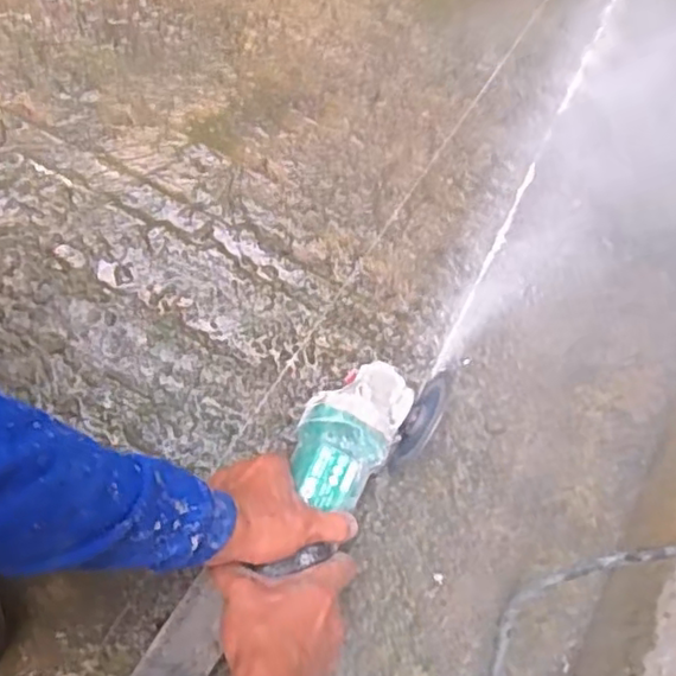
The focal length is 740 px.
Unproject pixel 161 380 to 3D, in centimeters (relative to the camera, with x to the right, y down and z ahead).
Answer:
(-15.9, 3.7, 64.3)

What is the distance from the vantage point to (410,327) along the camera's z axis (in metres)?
0.68

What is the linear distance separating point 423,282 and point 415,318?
0.116 ft

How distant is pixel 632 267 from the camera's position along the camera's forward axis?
713 mm

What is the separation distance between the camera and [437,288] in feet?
2.28

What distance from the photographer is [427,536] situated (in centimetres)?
64.3

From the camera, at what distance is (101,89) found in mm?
703

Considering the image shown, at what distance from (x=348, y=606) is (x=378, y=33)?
1.805 feet

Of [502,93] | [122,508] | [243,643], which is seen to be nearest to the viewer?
[122,508]

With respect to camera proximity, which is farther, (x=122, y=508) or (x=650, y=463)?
(x=650, y=463)

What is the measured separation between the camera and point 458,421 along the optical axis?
66.9 cm

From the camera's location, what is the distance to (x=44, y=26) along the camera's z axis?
2.333 ft

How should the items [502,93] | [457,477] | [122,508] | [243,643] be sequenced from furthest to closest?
[502,93]
[457,477]
[243,643]
[122,508]

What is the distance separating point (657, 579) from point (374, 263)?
1.115 feet

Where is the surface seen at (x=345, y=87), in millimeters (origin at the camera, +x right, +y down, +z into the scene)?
(4, -251, 736)

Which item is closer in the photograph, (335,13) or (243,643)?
(243,643)

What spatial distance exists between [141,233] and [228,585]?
0.33 metres

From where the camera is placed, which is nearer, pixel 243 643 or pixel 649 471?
pixel 243 643

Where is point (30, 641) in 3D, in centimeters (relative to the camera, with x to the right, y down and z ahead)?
(-25.0, 24.4, 57.5)

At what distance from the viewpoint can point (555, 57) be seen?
2.461 ft

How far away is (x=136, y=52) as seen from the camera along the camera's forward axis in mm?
717

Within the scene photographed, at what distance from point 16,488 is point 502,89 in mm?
592

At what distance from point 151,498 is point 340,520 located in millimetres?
164
